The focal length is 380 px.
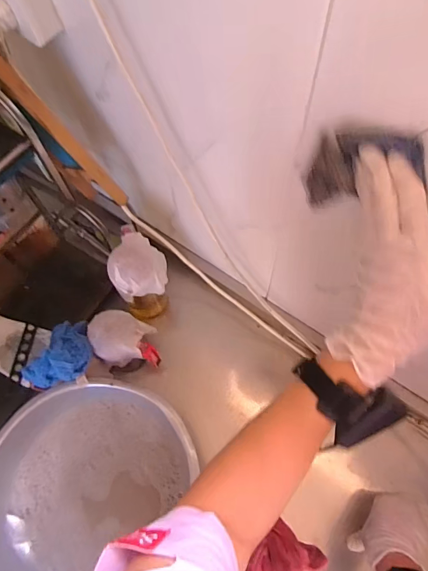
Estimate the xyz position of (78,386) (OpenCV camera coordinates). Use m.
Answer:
(-0.226, 0.169, 0.640)

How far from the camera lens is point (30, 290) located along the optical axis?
0.788m

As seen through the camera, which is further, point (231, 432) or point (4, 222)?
point (231, 432)

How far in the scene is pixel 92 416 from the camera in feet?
2.131

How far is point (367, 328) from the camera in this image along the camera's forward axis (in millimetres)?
329

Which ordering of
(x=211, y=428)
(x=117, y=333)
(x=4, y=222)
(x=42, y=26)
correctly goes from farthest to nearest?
1. (x=211, y=428)
2. (x=117, y=333)
3. (x=4, y=222)
4. (x=42, y=26)

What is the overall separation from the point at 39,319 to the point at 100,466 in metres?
0.308

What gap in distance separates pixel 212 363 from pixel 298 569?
366mm

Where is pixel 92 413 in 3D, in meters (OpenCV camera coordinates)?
(-0.206, 0.220, 0.650)

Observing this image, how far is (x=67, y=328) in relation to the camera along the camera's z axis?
0.659 metres

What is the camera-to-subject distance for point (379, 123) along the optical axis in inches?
11.95

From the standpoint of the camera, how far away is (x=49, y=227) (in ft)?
2.690

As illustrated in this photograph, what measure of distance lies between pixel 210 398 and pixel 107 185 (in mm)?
439

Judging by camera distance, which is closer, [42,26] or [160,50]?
[160,50]

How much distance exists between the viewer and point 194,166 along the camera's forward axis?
0.540 m

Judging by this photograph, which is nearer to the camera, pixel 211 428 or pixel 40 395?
pixel 40 395

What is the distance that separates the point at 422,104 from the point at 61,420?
2.136 ft

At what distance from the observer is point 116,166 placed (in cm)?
72.5

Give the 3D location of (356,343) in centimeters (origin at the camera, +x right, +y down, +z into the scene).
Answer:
(12.6, 5.2, 33.1)

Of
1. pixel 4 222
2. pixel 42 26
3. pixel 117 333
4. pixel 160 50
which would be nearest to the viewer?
pixel 160 50

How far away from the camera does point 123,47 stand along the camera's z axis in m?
0.428

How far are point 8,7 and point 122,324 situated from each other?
428mm

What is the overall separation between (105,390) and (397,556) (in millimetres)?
496
